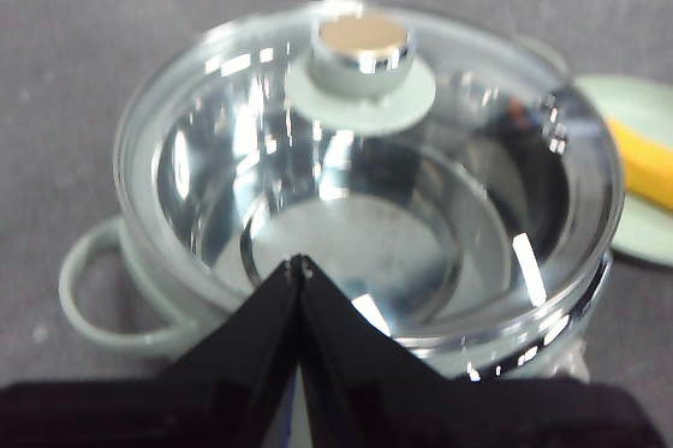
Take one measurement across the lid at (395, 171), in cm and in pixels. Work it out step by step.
Physical size ≈ 23.5 cm
Opposite edges: (121, 128), (617, 206)
Size in the image = √((617 - 121)² + (206 - 128)²) = 502 px
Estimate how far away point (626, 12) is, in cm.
58.6
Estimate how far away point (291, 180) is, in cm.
38.0
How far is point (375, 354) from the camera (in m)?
0.085
